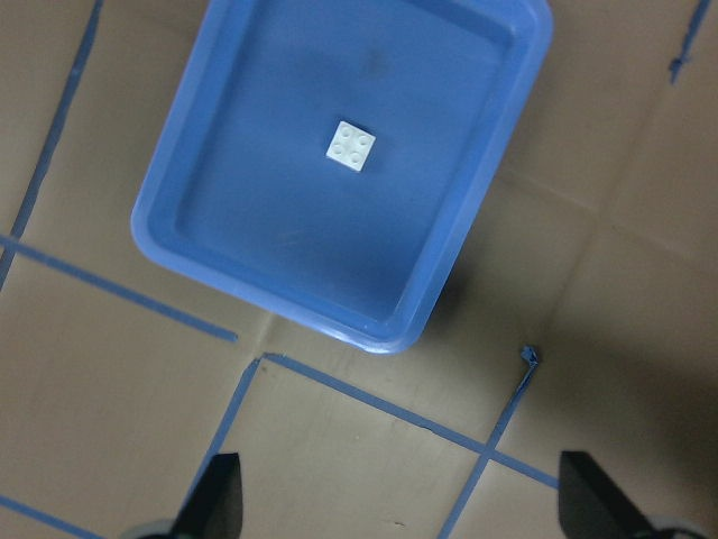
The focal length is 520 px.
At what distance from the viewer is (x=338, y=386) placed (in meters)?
0.473

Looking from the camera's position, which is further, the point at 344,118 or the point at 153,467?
the point at 153,467

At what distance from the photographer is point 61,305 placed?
464mm

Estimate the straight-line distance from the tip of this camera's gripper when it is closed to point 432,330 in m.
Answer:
0.313

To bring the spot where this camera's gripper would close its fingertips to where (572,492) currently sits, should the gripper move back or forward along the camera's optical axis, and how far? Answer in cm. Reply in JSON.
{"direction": "back", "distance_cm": 2.4}

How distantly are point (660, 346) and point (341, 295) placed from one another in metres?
0.295

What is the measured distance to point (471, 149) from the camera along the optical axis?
0.439 meters

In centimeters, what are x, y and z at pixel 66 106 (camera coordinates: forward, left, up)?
(44.2, 25.4, 13.9)

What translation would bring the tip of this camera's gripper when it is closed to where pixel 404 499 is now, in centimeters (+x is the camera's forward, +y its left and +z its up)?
(32.7, -2.6, -15.8)

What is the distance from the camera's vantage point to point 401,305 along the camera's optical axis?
0.451 meters

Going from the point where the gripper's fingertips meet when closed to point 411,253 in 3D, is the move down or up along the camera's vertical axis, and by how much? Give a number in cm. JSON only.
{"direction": "up", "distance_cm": 7.2}

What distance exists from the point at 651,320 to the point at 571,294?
0.078m

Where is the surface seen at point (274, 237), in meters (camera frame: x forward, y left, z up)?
(0.451, 0.078, 0.027)

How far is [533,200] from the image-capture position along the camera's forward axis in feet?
1.502

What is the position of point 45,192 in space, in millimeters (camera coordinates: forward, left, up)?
(452, 278, 66)

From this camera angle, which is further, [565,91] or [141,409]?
[141,409]

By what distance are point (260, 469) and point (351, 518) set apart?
9.8cm

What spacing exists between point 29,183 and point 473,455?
466 mm

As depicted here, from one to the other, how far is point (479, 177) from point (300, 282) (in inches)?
6.92

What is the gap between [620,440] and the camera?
1.597ft

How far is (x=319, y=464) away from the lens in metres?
0.484

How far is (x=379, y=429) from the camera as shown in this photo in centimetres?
47.9

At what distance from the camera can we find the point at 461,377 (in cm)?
47.5

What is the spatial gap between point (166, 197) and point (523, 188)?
0.992ft

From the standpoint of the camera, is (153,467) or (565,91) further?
(153,467)
